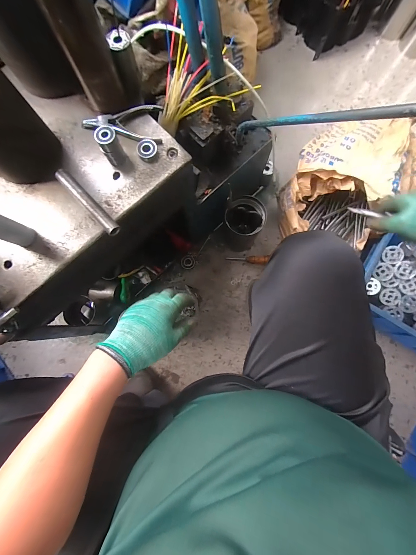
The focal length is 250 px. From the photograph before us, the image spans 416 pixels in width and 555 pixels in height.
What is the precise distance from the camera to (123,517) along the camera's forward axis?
26.3 cm

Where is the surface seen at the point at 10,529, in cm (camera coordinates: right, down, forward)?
(-20.2, 25.8, 25.1)

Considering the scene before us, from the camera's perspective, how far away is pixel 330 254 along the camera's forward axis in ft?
1.07

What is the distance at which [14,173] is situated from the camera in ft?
1.27

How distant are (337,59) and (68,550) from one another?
5.131ft

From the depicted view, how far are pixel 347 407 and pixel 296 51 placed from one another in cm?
127.3

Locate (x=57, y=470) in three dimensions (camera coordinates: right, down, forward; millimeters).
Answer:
(-172, 220, 280)

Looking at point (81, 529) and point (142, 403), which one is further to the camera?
point (142, 403)

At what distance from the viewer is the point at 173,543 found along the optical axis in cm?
19.8

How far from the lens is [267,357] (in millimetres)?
386

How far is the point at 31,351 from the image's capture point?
796 mm

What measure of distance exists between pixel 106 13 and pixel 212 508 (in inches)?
33.12

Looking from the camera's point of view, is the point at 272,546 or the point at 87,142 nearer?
the point at 272,546

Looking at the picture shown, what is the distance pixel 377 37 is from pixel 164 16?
1061mm

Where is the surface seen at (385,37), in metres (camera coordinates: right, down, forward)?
(0.733, -0.990, 1.013)

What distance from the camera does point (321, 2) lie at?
2.872ft

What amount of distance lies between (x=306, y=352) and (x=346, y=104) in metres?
1.06

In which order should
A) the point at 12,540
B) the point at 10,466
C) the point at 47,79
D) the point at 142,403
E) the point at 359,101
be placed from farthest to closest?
1. the point at 359,101
2. the point at 142,403
3. the point at 47,79
4. the point at 10,466
5. the point at 12,540

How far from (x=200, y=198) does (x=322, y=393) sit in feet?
1.57

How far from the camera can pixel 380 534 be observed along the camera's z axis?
0.516ft

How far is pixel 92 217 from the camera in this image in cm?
40.0

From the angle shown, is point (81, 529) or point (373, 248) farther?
point (373, 248)

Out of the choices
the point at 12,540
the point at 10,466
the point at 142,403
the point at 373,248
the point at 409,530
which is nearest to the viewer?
the point at 409,530
